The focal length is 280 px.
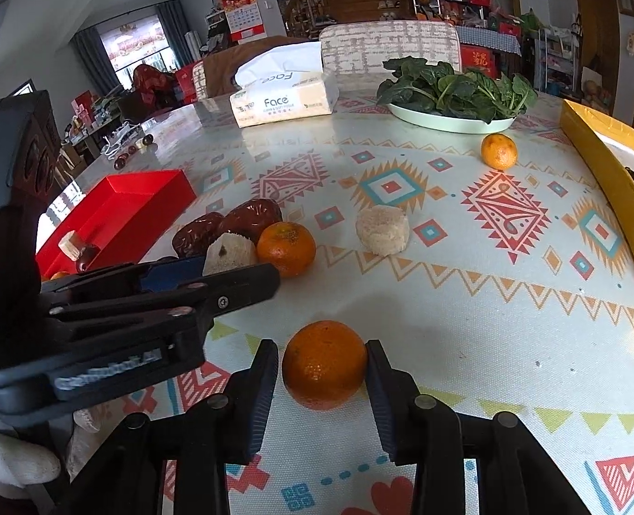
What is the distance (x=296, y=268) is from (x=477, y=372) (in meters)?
0.11

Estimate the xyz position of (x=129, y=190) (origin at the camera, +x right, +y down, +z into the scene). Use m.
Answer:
(-0.266, -0.099, 0.330)

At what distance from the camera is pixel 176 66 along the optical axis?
466.9 centimetres

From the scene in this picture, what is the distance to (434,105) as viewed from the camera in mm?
269

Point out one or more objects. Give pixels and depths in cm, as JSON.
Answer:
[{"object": "round pale cake", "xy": [382, 231], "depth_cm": 15.5}]

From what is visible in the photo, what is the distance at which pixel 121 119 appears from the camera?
2.63 metres

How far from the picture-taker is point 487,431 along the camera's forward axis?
5.9 cm

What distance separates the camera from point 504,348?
0.366ft

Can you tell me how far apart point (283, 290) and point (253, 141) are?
25.0cm

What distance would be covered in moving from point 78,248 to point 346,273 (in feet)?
1.06

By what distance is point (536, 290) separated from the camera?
126mm

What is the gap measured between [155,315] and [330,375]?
6.4cm

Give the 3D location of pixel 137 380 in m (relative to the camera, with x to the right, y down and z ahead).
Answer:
(-0.050, 0.033, 0.061)

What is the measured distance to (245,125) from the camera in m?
0.38

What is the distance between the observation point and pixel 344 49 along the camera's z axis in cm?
66.8

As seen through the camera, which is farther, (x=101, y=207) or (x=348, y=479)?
(x=101, y=207)

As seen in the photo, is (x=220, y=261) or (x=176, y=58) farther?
(x=176, y=58)
